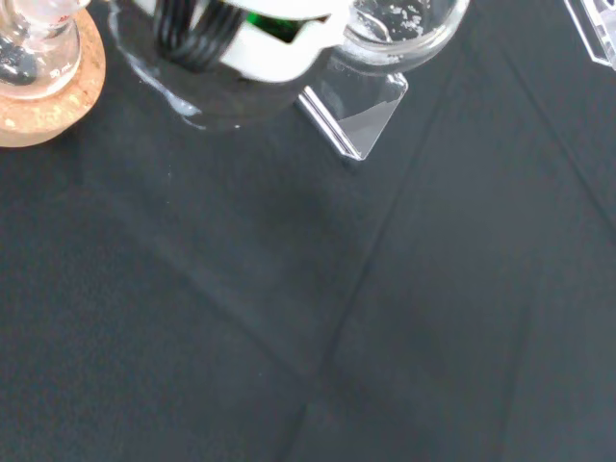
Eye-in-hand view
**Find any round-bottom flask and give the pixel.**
<34, 49>

